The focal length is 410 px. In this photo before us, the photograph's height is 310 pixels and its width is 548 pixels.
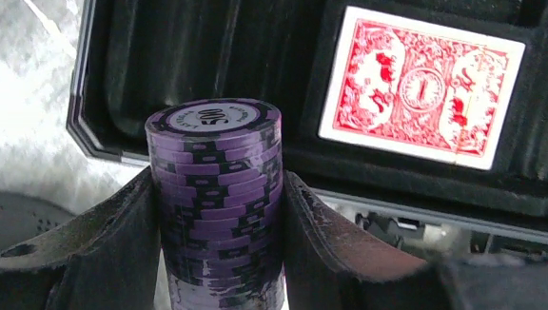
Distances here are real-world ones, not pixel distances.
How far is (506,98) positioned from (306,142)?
0.335 feet

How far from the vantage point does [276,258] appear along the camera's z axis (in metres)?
0.128

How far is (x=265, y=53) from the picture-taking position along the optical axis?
209 millimetres

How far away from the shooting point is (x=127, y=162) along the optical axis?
17.9 centimetres

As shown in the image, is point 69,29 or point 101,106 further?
point 69,29

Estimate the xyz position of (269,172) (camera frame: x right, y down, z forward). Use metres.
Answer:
(-0.001, 0.005, 0.116)

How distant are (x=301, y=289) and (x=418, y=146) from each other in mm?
129

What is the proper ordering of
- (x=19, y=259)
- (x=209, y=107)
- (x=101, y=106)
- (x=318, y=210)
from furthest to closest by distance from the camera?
(x=101, y=106) → (x=209, y=107) → (x=318, y=210) → (x=19, y=259)

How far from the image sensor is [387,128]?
0.208 m

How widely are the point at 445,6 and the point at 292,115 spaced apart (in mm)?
95

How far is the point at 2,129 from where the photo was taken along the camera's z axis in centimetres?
21.9

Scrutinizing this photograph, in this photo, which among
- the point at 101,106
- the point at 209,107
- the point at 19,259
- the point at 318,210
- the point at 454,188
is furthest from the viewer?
the point at 454,188

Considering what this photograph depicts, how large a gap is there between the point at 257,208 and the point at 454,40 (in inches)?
5.71

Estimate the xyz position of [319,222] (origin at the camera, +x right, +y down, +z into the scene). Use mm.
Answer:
(10, 15, 97)

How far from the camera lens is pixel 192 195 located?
110 millimetres

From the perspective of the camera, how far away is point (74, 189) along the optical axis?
0.230 metres

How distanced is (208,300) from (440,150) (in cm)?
14.4

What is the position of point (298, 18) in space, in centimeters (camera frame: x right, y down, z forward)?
(1.2, -6.8, 20.3)

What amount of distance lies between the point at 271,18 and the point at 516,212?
15.2cm

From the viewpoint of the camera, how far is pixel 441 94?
0.680ft

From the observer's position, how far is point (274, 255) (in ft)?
0.414

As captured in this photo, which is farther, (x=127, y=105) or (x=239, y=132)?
(x=127, y=105)

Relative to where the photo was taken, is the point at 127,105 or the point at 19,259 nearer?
the point at 19,259
